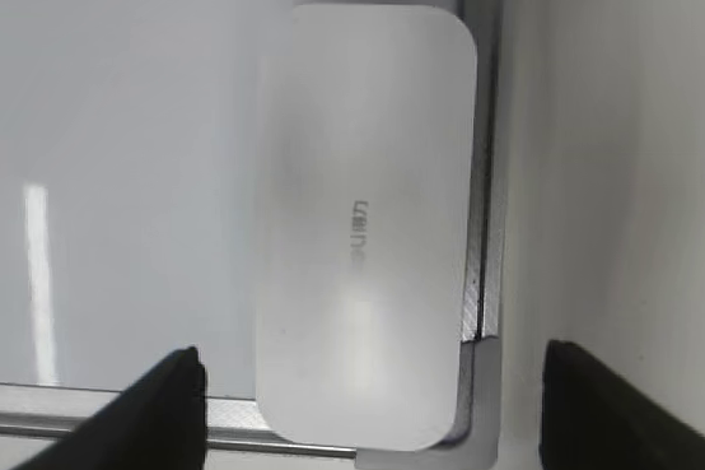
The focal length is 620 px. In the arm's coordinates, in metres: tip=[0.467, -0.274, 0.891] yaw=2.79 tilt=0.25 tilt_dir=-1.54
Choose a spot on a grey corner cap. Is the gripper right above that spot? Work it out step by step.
Grey corner cap: pixel (470, 414)
Spot straight below the gripper: (388, 293)
Gap right in the picture ~ 0.027 m
Gap up in the picture ~ -0.044 m
Picture right, in the arm's axes = (cos(yaw), sin(yaw)) = (cos(2.79), sin(2.79)) = (-0.939, 0.344)
Picture up, in the arm's axes = (-sin(yaw), cos(yaw)) = (-0.344, -0.939)
Move = gap right * picture right + gap up * picture up = 0.027 * (-0.939, 0.344) + (-0.044) * (-0.344, -0.939) = (-0.010, 0.051) m
Goal = tip + move = (0.467, -0.274) + (-0.010, 0.051) = (0.457, -0.223) m
Length of the move = sqrt((-0.010)**2 + 0.051**2) = 0.052 m
Lined up (within 0.02 m)? 0.052 >= 0.02, so no
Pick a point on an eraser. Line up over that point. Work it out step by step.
Eraser: pixel (363, 223)
Spot straight below the gripper: (388, 293)
Gap right in the picture ~ -0.008 m
Gap up in the picture ~ 0.022 m
Picture right, in the arm's axes = (cos(yaw), sin(yaw)) = (cos(2.79), sin(2.79)) = (-0.939, 0.344)
Picture up, in the arm's axes = (-sin(yaw), cos(yaw)) = (-0.344, -0.939)
Move = gap right * picture right + gap up * picture up = -0.008 * (-0.939, 0.344) + 0.022 * (-0.344, -0.939) = (0.000, -0.023) m
Goal = tip + move = (0.467, -0.274) + (0.000, -0.023) = (0.467, -0.297) m
Length of the move = sqrt(0.000**2 + (-0.023)**2) = 0.023 m
Lined up before moving (within 0.02 m)? 0.023 >= 0.02, so no
